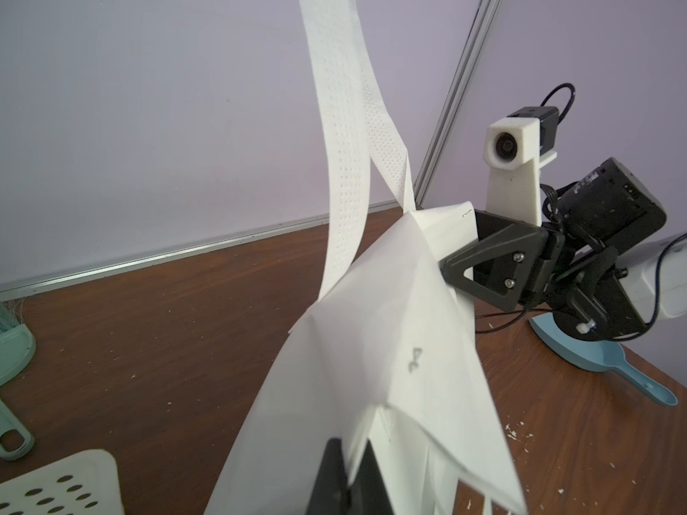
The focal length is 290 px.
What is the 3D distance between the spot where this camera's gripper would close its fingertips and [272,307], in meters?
0.350

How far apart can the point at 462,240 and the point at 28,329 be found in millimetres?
456

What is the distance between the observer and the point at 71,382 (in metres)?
0.297

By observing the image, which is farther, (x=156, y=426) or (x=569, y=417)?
(x=569, y=417)

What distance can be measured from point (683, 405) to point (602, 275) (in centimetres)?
46.2

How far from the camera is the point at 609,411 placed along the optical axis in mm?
409

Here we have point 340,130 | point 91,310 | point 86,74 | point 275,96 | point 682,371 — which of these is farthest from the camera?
point 682,371

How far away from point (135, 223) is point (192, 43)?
24.1 cm

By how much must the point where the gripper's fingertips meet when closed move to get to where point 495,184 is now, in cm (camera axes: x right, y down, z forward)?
(11.8, -11.0, 13.9)

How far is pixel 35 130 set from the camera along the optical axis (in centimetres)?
32.3

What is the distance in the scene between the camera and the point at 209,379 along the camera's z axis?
32.6cm

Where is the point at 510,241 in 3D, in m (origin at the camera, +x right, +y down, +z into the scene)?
(0.116, -0.009, 0.199)

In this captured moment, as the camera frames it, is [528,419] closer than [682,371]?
Yes

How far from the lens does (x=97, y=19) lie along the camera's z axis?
0.313 meters

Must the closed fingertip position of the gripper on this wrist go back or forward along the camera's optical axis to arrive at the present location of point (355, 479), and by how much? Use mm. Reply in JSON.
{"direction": "back", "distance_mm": 27}

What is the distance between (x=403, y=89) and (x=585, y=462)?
65.8 centimetres

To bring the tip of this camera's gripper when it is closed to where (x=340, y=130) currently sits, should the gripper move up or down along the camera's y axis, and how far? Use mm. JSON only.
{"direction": "up", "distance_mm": 101}

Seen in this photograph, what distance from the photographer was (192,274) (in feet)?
1.462

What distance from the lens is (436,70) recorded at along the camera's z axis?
655 mm

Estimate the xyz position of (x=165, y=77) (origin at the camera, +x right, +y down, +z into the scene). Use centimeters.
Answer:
(-21.8, -20.5, 37.2)

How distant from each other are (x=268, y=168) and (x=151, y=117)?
0.183 meters

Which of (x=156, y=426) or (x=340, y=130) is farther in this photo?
(x=156, y=426)

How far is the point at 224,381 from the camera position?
32.8 cm

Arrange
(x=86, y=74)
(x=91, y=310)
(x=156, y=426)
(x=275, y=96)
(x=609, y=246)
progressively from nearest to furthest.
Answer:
(x=609, y=246), (x=156, y=426), (x=86, y=74), (x=91, y=310), (x=275, y=96)

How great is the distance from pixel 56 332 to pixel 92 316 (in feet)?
0.115

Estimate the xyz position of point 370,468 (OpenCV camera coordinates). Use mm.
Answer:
(7, 48, 67)

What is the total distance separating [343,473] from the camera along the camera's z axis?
0.066 m
